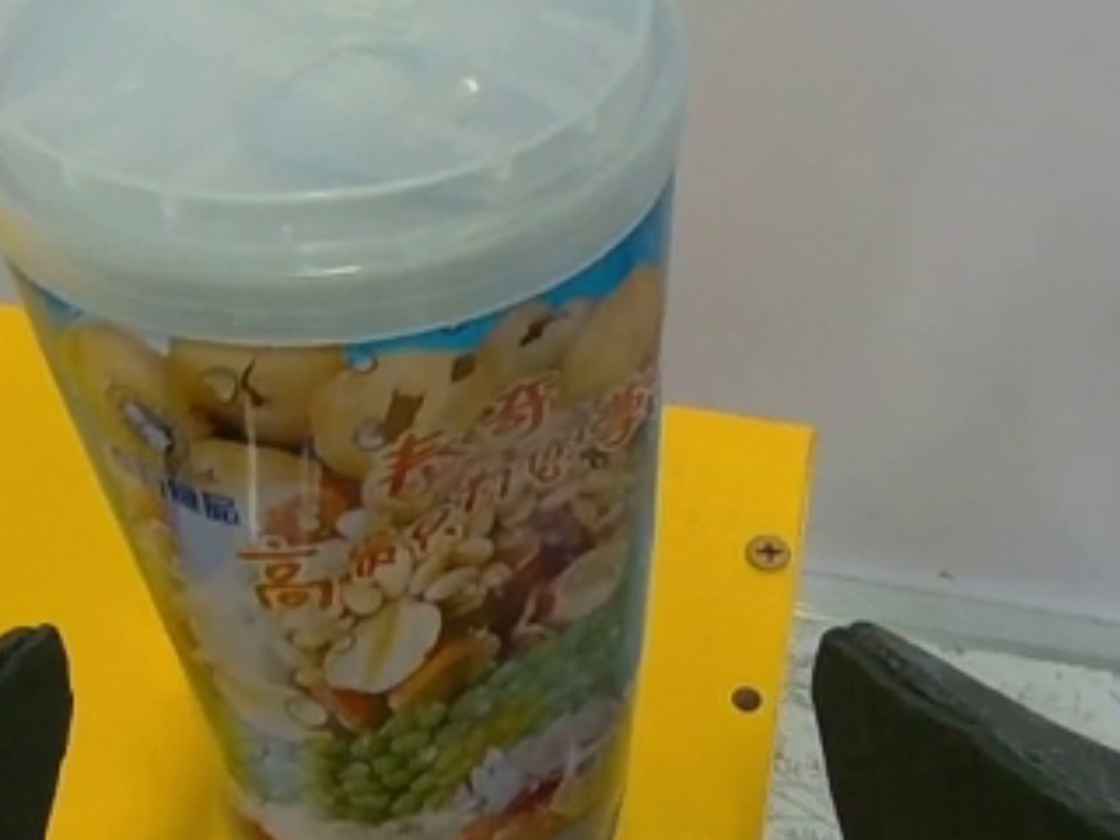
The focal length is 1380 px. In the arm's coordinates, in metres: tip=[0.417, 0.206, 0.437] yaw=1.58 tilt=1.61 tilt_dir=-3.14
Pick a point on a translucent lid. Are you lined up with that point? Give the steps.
Translucent lid: pixel (334, 89)
Going straight down, the gripper lands at: (443, 652)
Gap right in the picture ≈ -0.006 m
Gap up in the picture ≈ 0.016 m
Picture right, in the arm's axes = (cos(yaw), sin(yaw)) = (cos(1.58), sin(1.58)) = (-0.009, 1.000)
Picture up, in the arm's axes = (-sin(yaw), cos(yaw)) = (-1.000, -0.009)
Move = gap right * picture right + gap up * picture up = -0.006 * (-0.009, 1.000) + 0.016 * (-1.000, -0.009) = (-0.016, -0.006) m
Goal = tip + move = (0.417, 0.206) + (-0.016, -0.006) = (0.401, 0.200) m
Distance to move = sqrt((-0.016)^2 + (-0.006)^2) = 0.017 m
Lined up (within 0.02 m)? 0.017 < 0.02, so yes
